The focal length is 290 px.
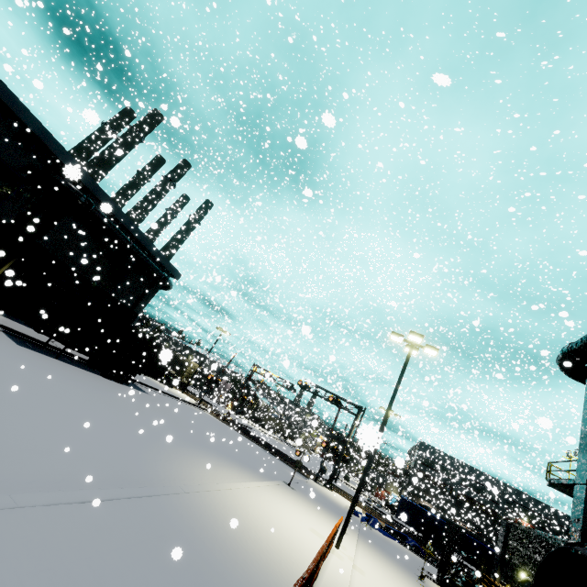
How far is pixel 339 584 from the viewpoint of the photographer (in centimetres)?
872

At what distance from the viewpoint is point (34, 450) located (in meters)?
6.85

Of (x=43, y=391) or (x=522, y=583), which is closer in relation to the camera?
(x=43, y=391)

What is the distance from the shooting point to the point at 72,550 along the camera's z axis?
14.3ft

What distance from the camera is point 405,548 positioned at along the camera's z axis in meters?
22.9

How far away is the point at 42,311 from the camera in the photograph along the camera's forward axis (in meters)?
10.1

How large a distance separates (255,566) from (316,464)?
209 feet

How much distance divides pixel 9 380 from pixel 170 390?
25597mm

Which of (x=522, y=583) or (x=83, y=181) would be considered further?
(x=83, y=181)

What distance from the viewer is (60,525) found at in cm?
470

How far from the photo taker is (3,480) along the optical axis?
5.38m

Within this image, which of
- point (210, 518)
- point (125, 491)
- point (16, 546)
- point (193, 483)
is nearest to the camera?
point (16, 546)

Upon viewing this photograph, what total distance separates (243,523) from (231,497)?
5.92ft

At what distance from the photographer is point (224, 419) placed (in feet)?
122

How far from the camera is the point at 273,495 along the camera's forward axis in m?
14.4

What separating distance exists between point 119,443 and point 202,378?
69531 millimetres

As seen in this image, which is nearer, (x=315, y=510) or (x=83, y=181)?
(x=315, y=510)

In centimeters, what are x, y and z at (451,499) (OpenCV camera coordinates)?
(3197, 4161, 5931)

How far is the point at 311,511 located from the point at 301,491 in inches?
174

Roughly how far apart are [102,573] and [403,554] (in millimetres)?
23371

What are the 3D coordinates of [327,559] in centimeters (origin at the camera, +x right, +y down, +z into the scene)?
(120, 927, 1025)

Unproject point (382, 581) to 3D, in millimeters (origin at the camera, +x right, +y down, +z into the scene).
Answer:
(3598, 11687, 11930)

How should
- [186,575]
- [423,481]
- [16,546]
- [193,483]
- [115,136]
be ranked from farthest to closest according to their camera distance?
[423,481] > [115,136] > [193,483] > [186,575] > [16,546]
